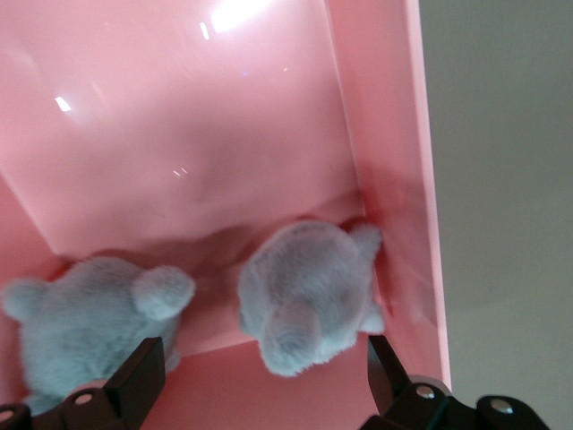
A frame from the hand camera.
end effector centering move for the plush toy at (305, 286): 0.021 m to the right, then 0.017 m up
required lateral move for the pink bin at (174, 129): left
vertical error from the gripper axis to the pink bin, wrist view: 0.107 m up
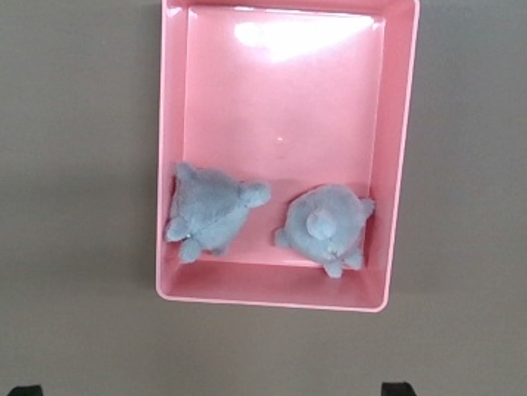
required lateral move for the plush toy at (209, 209): left
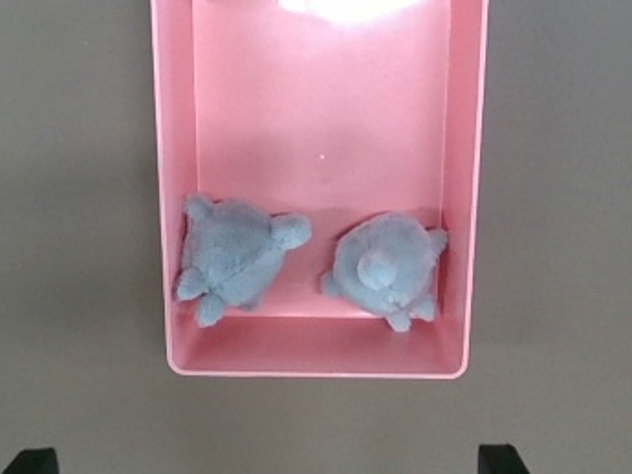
required lateral move for the plush toy at (231, 253): left
